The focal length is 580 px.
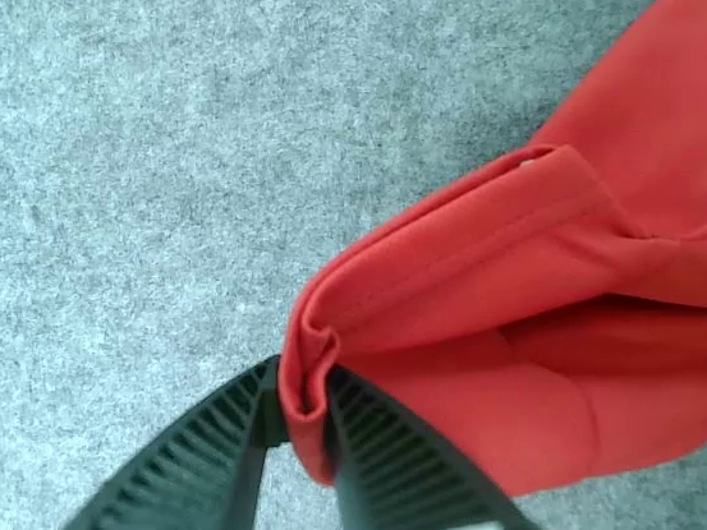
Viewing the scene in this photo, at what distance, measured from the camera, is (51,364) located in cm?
23.6

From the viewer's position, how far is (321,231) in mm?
217

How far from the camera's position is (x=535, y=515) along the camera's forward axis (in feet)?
0.68

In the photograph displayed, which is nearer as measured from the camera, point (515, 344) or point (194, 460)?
point (194, 460)

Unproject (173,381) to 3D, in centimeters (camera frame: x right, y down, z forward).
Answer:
(-7.2, 4.6, 22.7)

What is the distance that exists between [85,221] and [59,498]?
0.382ft

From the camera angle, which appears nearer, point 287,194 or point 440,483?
point 440,483

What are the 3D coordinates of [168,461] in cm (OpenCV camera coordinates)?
(-3.1, 3.2, 9.4)

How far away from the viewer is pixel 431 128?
8.25 inches

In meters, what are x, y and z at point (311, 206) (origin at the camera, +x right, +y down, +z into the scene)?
(-0.016, -0.022, 0.217)

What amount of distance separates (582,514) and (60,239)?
8.86 inches

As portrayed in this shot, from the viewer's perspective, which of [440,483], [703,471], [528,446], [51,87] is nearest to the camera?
[440,483]

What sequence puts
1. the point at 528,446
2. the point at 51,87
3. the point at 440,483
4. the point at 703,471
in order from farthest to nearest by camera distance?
the point at 51,87, the point at 703,471, the point at 528,446, the point at 440,483

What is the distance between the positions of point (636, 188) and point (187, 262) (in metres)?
0.16

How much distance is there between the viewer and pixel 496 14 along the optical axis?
0.21 metres

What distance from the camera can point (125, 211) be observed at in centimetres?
22.9

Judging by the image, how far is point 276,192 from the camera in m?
0.22

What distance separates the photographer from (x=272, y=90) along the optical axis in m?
0.22

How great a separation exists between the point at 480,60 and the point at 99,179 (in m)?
0.15

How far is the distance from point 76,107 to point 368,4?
0.405 feet

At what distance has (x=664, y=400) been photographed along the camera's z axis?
167 millimetres

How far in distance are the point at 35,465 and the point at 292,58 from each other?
19.8 cm
